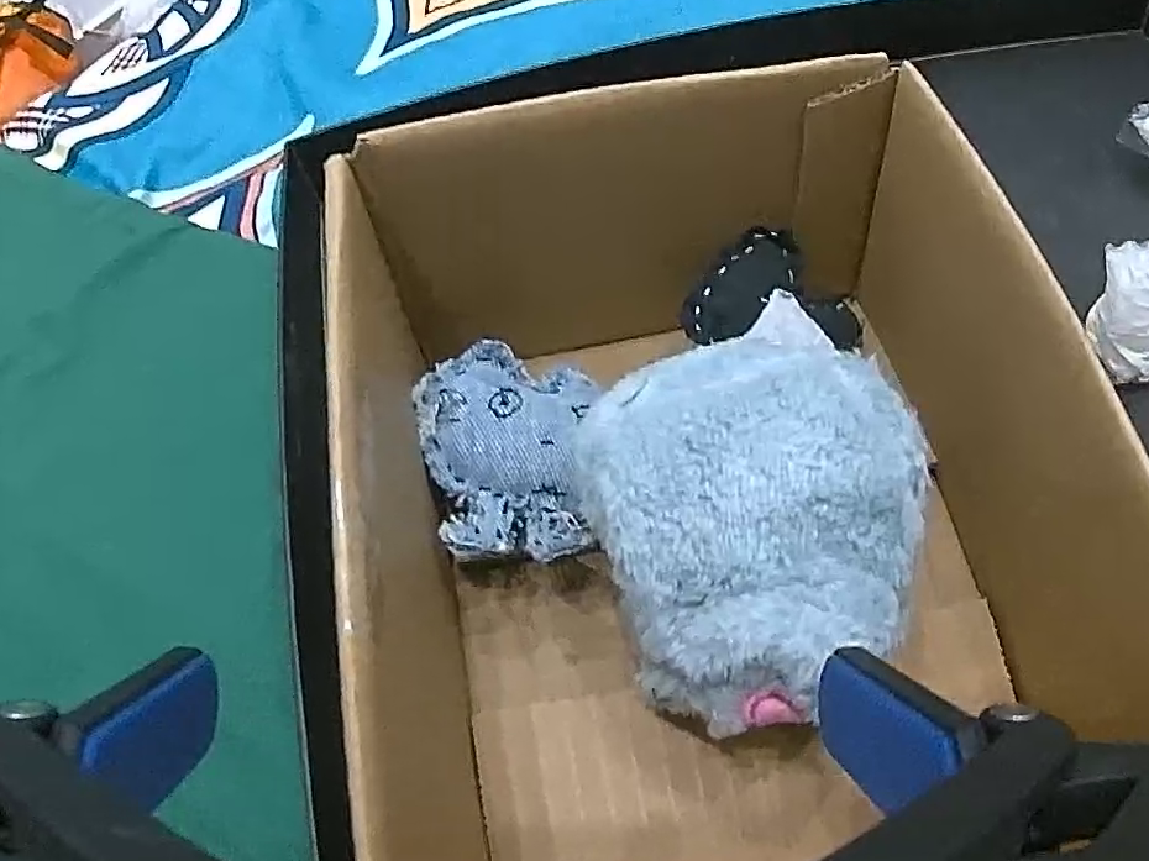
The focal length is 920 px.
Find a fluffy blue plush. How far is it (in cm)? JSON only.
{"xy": [751, 533], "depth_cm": 17.6}
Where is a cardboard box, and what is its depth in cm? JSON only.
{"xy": [1091, 403], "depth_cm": 16.0}
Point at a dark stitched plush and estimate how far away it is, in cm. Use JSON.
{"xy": [751, 285], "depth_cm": 25.3}
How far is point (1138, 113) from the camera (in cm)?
29.3
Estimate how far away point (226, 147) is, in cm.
40.5
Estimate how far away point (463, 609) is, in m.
0.252
